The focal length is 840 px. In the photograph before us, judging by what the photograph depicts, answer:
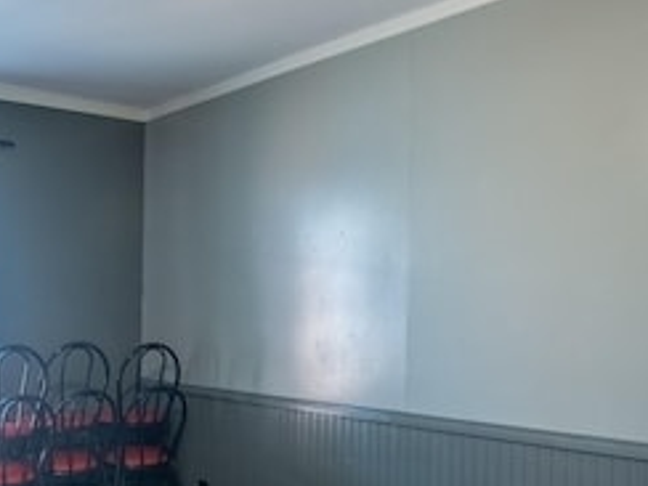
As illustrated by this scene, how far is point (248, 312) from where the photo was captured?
4.25m

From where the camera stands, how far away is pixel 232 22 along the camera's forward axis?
11.7 ft

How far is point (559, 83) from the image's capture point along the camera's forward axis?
315cm

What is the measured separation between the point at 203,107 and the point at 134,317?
1284 millimetres

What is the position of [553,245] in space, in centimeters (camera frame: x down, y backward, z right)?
(2, -311, 75)

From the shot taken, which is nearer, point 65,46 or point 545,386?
point 545,386

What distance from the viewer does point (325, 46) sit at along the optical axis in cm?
390

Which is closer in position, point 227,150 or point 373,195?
point 373,195

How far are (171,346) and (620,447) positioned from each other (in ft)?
8.43

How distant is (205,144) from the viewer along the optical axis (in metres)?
4.58

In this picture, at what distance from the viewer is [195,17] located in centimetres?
346

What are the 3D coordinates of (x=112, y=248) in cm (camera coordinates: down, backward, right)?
(3, -479, -124)

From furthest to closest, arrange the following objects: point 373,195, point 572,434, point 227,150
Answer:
point 227,150 → point 373,195 → point 572,434

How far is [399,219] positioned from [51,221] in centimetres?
203

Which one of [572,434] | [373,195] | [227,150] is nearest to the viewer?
[572,434]

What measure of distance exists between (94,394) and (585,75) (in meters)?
2.69

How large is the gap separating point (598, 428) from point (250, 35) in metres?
2.08

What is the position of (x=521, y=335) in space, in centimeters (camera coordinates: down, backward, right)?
(34, -318, 67)

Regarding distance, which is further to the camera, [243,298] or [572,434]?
[243,298]

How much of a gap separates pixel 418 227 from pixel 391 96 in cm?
56

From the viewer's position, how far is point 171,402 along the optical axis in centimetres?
457

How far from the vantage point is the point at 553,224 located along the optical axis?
3122mm

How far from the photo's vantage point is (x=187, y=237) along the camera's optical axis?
4.64 metres
